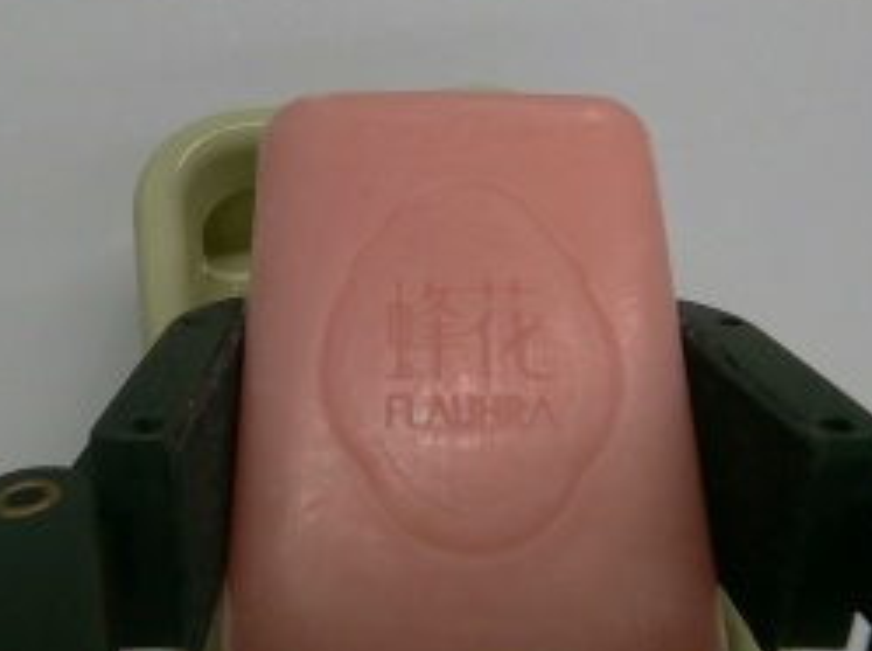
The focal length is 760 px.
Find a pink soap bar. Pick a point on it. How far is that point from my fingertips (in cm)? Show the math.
Where the fingertips would meet: at (436, 362), depth ~ 11.4 cm
Pink soap bar: at (471, 582), depth ~ 6.9 cm
Ahead = object depth - fingertip depth = 6.9 - 11.4 = -4.5 cm
Right of the fingertips ~ -0.1 cm
Down from the fingertips ~ 1.7 cm
Total distance = sqrt(ahead**2 + right**2 + down**2) = sqrt((-4.5)**2 + (-0.1)**2 + 1.7**2) = 4.8 cm
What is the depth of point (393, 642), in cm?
6.7
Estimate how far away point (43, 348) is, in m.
0.150
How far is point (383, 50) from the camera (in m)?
0.192
